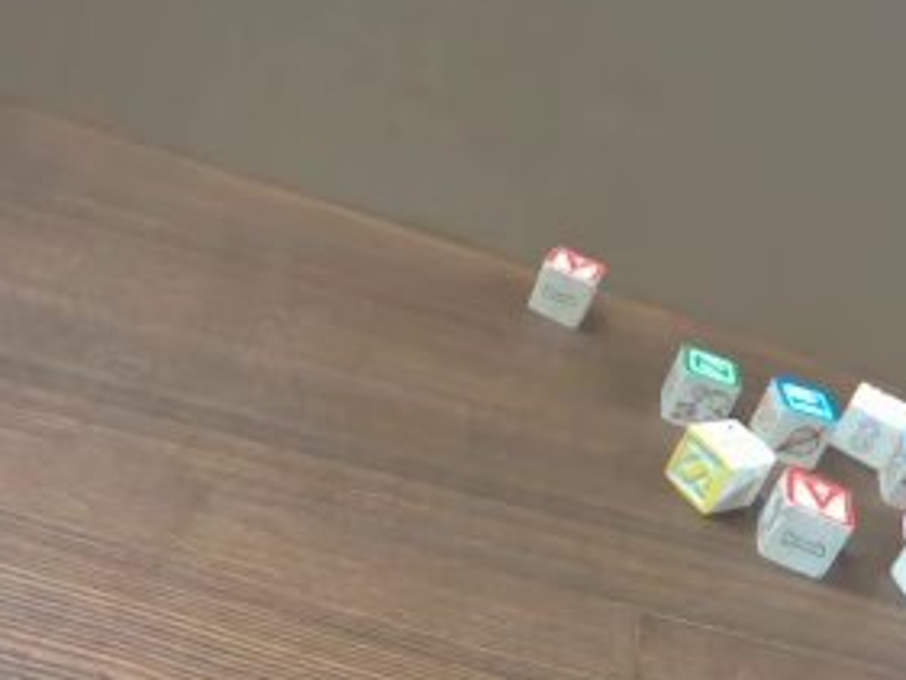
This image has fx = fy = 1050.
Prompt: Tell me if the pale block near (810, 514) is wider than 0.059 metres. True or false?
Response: False.

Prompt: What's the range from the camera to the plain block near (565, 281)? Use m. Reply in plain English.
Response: Looks like 0.569 metres.

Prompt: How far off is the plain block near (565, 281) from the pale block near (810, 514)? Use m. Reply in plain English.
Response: That's roughly 0.197 metres.

